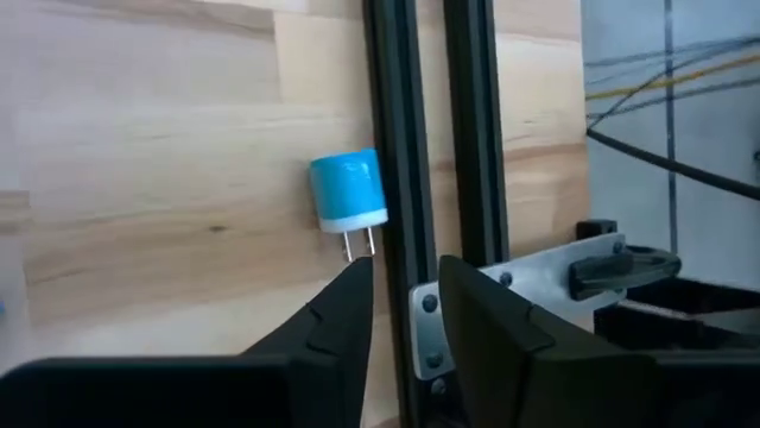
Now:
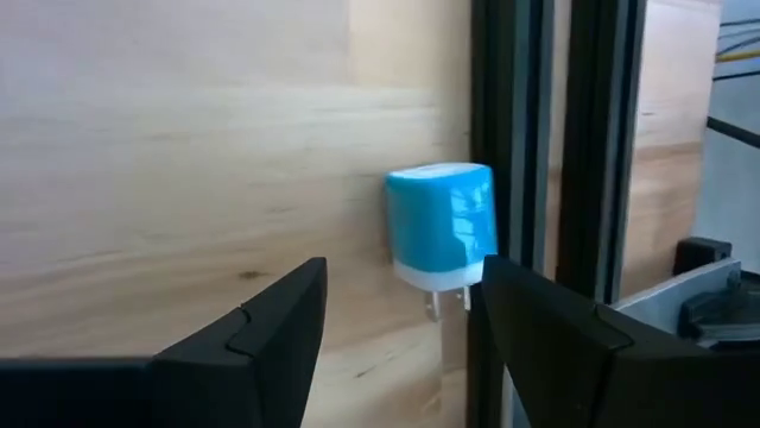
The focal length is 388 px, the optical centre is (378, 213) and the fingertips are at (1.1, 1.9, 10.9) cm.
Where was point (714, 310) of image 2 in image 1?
[599, 270]
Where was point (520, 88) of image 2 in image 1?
[400, 101]
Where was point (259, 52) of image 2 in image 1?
[216, 84]
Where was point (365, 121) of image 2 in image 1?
[292, 126]
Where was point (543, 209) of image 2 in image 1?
[429, 186]
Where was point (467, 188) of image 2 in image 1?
[358, 164]
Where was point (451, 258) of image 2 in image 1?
[349, 209]
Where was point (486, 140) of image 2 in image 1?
[383, 139]
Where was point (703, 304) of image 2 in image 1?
[589, 265]
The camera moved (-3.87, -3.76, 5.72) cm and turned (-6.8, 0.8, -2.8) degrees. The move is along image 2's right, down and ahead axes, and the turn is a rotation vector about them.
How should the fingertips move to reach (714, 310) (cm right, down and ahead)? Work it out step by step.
Same point in image 1: (599, 270)
Lens distortion: small
Without the rotation = (599, 270) rotated by (6.8, -0.8, 2.8) degrees = (587, 234)
Shift in x = 587 − 714 = -127 px
Pixels from centre = 587 − 378 = 209 px
Depth = (focal length × move right − pixels from centre × move ahead) ÷ shift = (388 × (-3.87) − 209 × 5.72) ÷ (-127) = (-1501.56 − 1195.48) ÷ (-127) = -2697.04 ÷ (-127) = 21.2 cm
Right of the camera ≈ 18.6 cm
Down from the camera ≈ 5.4 cm
Offset = (right, down, depth) − fingertips = (18.6, 5.4, 21.2) − (1.1, 1.9, 10.9) = (17.5, 3.5, 10.3) cm
Between the fingers? no
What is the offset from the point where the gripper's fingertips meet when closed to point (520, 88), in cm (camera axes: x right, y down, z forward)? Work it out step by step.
Same point in image 1: (400, 101)
Lens distortion: small
Without the rotation = (400, 101) rotated by (6.8, -0.8, 2.8) degrees = (402, 50)
Shift in x = 402 − 520 = -118 px
Pixels from centre = 402 − 378 = 24 px
Depth = (focal length × move right − pixels from centre × move ahead) ÷ shift = (388 × (-3.87) − 24 × 5.72) ÷ (-118) = (-1501.56 − 137.28) ÷ (-118) = -1638.84 ÷ (-118) = 13.9 cm
Right of the camera = (x − centre x) × depth ÷ focal length = (520 − 378) × 13.9 ÷ 388 = 5.1 cm
Down from the camera = (y − centre y) × depth ÷ focal length = (88 − 213) × 13.9 ÷ 388 = -4.5 cm
Offset = (right, down, depth) − fingertips = (5.1, -4.5, 13.9) − (1.1, 1.9, 10.9) = (4.0, -6.4, 3.0) cm
Between the fingers? no
